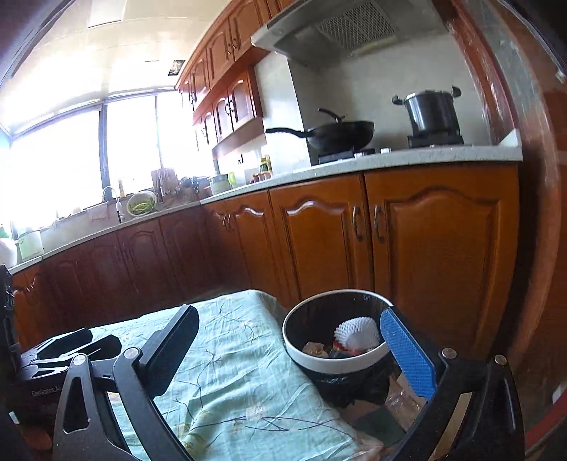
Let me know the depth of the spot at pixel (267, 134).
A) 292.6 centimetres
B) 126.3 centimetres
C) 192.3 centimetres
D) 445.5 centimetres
B)
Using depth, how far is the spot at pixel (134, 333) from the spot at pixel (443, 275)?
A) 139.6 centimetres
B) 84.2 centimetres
B)
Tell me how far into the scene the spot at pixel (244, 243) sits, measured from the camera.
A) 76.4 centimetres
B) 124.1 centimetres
B)
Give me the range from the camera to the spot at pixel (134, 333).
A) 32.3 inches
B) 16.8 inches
B)
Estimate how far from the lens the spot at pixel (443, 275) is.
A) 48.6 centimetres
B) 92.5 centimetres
A)
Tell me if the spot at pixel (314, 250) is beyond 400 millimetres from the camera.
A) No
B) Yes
B)
